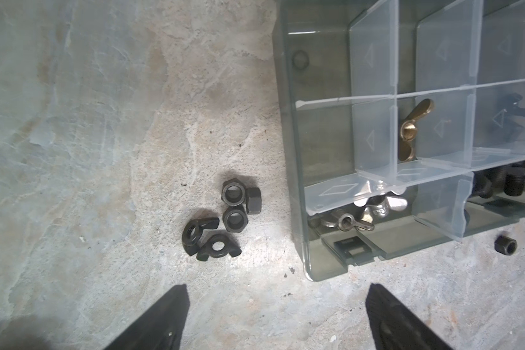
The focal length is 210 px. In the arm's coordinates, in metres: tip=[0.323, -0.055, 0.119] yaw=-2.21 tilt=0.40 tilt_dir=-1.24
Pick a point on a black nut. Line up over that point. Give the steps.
Black nut: pixel (234, 188)
Going straight down, the gripper lands at: (249, 216)
Offset right in the image ≈ -0.013 m
Offset up in the image ≈ 0.023 m
Image right, in the arm's axes = (cos(yaw), sin(yaw)) = (cos(-2.21), sin(-2.21)) = (-0.597, -0.803)
Image up, in the arm's axes = (-sin(yaw), cos(yaw)) = (0.803, -0.597)
Move = offset right × image right + offset up × image up = -0.013 × (-0.597, -0.803) + 0.023 × (0.803, -0.597) = (0.026, -0.003) m
New position = tip + move = (0.323, -0.055) + (0.026, -0.003) = (0.349, -0.058) m
Length of the move = √(0.026² + (-0.003)²) = 0.026 m
Lined up before the move (within 0.02 m)? 0.026 ≥ 0.02, so no
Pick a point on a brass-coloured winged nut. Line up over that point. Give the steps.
Brass-coloured winged nut: pixel (408, 130)
Going straight down, the gripper lands at: (249, 216)
Offset right in the image ≈ 0.158 m
Offset up in the image ≈ 0.073 m
Image right, in the arm's axes = (cos(yaw), sin(yaw)) = (cos(-2.21), sin(-2.21)) = (-0.597, -0.803)
Image up, in the arm's axes = (-sin(yaw), cos(yaw)) = (0.803, -0.597)
Move = offset right × image right + offset up × image up = 0.158 × (-0.597, -0.803) + 0.073 × (0.803, -0.597) = (-0.036, -0.170) m
New position = tip + move = (0.323, -0.055) + (-0.036, -0.170) = (0.287, -0.225) m
Length of the move = √((-0.036)² + (-0.170)²) = 0.174 m
Lined up before the move (within 0.02 m)? 0.174 ≥ 0.02, so no
